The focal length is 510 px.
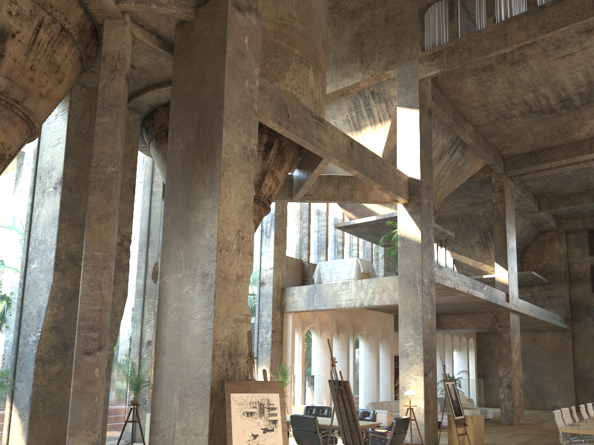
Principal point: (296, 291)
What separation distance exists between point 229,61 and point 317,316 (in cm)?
1069

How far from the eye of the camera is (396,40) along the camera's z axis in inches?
515

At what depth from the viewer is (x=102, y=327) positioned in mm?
6314

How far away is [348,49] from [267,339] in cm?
838

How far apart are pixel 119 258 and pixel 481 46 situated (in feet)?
30.4

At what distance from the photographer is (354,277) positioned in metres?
14.0

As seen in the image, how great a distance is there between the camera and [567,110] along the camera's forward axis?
15.0m

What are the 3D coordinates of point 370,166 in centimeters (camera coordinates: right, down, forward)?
(157, -266, 1085)

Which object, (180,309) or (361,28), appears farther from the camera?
(361,28)

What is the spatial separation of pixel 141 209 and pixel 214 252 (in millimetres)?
34763

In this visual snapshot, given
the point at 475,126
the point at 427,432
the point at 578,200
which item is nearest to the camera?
the point at 427,432

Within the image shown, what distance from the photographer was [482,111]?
15.1m

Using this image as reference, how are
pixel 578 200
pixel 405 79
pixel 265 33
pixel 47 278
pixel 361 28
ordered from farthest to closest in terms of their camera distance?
1. pixel 578 200
2. pixel 361 28
3. pixel 405 79
4. pixel 265 33
5. pixel 47 278

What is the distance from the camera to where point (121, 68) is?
6.84 m

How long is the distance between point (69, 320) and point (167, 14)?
4.86 metres

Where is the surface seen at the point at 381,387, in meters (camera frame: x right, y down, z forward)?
(3.19, 3.63, 19.15)

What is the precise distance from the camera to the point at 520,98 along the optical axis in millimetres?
14351

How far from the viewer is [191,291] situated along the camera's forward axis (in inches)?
244

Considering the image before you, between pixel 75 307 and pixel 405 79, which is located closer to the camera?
pixel 75 307

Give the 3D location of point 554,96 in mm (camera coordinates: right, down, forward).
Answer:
(7181, -5434, 14197)

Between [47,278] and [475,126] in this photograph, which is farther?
[475,126]

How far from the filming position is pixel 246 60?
6.67m

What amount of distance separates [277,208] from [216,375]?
9.86 metres
